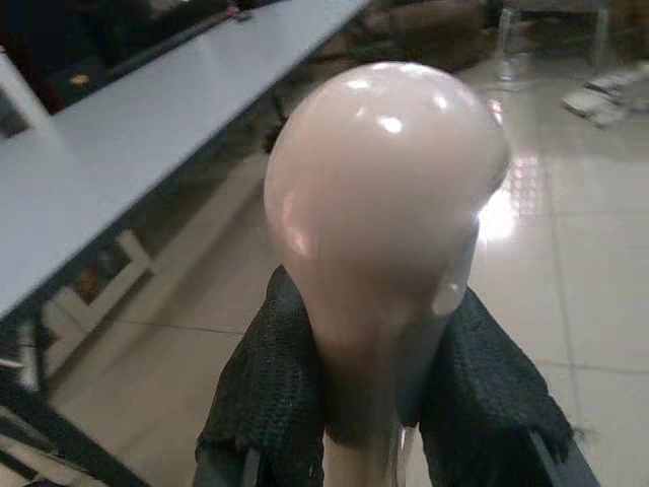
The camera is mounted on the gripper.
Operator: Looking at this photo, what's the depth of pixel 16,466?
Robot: 86.7cm
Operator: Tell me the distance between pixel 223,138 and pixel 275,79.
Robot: 16.4cm
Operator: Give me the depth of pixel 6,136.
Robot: 103.3cm
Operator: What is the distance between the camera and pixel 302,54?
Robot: 71.9cm
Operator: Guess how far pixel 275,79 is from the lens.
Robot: 64.1cm
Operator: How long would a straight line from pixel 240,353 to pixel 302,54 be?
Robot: 73.7cm
